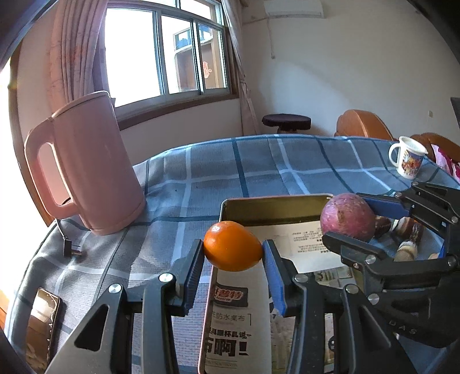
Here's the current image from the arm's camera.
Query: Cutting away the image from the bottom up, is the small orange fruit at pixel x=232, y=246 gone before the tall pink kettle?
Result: yes
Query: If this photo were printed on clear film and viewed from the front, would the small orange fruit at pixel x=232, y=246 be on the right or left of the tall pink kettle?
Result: right
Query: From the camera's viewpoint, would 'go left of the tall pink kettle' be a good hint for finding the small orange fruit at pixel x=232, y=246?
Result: no
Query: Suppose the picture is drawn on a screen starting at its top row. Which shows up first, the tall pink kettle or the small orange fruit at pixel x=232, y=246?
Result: the tall pink kettle
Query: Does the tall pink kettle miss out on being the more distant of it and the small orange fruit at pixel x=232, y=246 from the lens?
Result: no
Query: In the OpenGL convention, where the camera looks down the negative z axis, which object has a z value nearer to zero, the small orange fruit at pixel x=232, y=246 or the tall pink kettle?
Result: the small orange fruit
